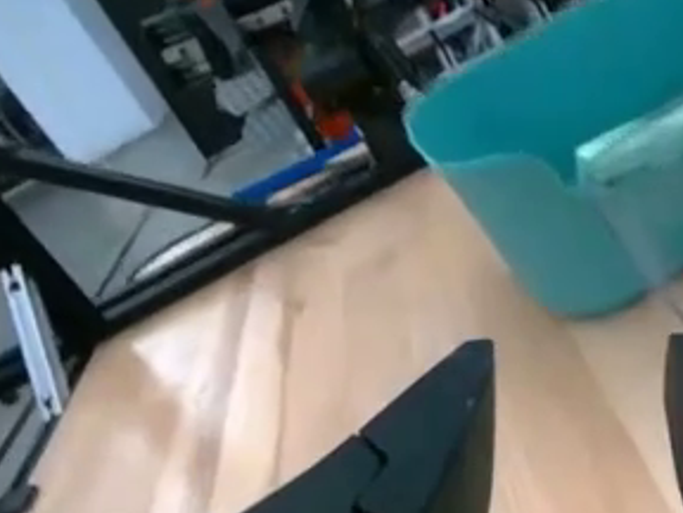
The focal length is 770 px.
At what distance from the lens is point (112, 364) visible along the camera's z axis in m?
0.770

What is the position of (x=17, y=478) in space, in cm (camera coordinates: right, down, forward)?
(-24.7, 17.3, 67.0)

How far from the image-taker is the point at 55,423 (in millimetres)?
722

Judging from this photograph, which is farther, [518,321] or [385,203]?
[385,203]

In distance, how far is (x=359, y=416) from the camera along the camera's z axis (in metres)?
0.473

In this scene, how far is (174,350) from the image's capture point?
715 mm

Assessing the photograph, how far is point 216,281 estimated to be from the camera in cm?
80.5

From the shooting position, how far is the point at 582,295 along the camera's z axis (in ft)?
1.338

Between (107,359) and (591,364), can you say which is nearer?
(591,364)

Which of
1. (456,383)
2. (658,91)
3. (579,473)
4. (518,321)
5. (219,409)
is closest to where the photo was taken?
(456,383)

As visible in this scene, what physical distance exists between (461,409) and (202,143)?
482.7 centimetres

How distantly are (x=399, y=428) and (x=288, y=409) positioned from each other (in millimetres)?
459

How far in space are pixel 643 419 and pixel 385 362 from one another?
0.201 metres

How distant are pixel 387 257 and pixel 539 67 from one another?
20.4cm

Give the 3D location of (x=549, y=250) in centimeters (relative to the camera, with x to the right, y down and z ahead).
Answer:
(10.9, -0.3, 39.3)

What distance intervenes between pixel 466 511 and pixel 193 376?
59.0cm

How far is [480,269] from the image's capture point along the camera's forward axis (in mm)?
536

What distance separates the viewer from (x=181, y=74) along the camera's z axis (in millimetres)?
615

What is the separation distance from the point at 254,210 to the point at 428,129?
1.051 feet

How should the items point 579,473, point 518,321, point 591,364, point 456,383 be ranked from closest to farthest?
point 456,383 < point 579,473 < point 591,364 < point 518,321

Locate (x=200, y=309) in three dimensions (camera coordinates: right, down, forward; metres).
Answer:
(-0.126, 0.050, 0.765)

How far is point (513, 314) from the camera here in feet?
1.531

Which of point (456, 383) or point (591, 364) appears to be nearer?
point (456, 383)
